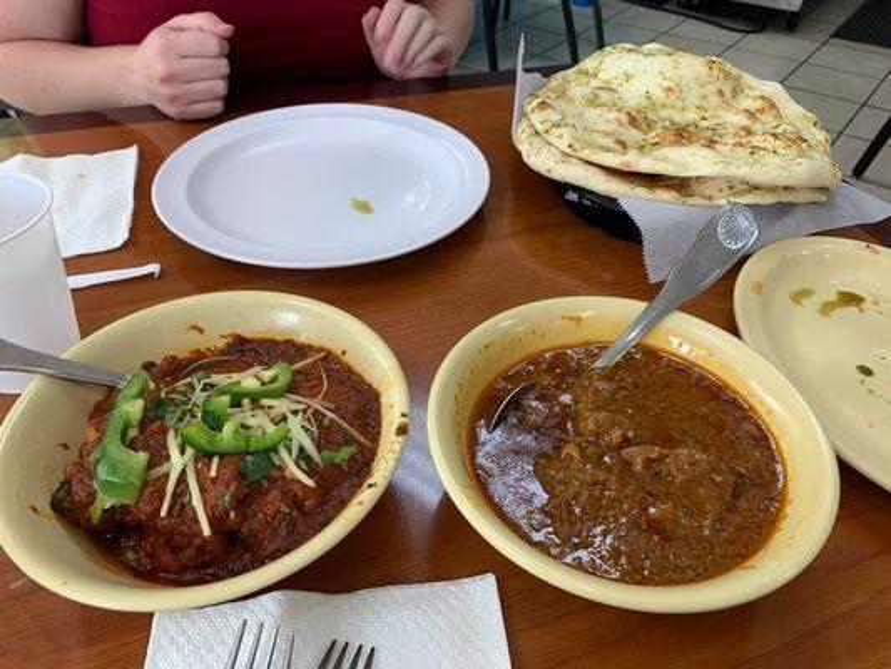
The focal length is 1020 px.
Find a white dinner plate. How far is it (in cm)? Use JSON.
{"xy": [320, 184], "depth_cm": 66.5}
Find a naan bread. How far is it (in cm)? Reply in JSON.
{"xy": [682, 117], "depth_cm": 67.6}
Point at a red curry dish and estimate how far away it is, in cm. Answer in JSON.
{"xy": [223, 457], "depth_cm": 42.7}
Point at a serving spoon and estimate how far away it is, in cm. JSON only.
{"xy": [676, 286], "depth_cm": 51.5}
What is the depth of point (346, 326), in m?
0.485
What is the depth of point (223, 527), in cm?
41.5
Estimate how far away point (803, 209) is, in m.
0.633
